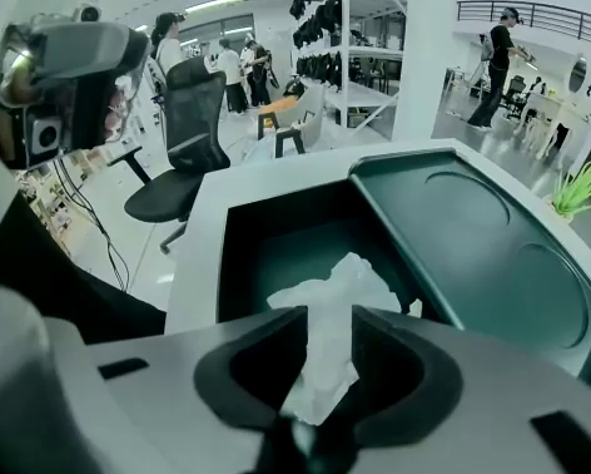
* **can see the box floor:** yes
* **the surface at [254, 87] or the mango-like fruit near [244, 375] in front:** no mango-like fruit visible
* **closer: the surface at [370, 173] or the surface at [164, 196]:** surface at [370, 173]
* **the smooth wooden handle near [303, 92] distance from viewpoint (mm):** smooth wooden handle not found
